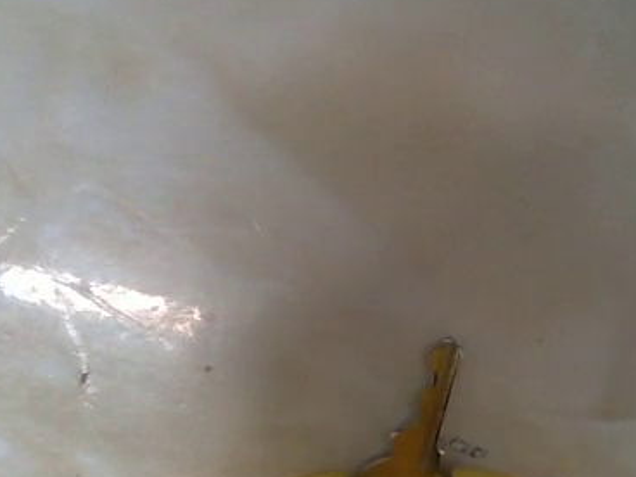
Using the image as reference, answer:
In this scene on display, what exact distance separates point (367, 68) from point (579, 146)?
0.086 ft

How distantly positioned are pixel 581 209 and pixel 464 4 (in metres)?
0.03

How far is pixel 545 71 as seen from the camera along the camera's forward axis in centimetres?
7.5

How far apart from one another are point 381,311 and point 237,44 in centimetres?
3.6

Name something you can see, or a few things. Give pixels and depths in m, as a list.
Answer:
- pale marbled table (360, 82): 0.077 m
- small brass key (426, 427): 0.085 m

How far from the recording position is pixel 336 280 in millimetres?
83

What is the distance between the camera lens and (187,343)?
3.44 inches

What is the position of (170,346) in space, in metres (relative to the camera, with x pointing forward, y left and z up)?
(0.088, 0.018, -0.014)

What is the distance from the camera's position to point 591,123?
0.248 feet

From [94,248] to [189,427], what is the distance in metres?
0.03

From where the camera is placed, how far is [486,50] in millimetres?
75

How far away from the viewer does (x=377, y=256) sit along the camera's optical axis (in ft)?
0.27

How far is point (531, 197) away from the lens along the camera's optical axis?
0.08 metres

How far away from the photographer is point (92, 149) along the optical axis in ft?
0.27

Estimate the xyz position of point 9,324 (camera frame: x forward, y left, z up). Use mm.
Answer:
(89, 38, -11)
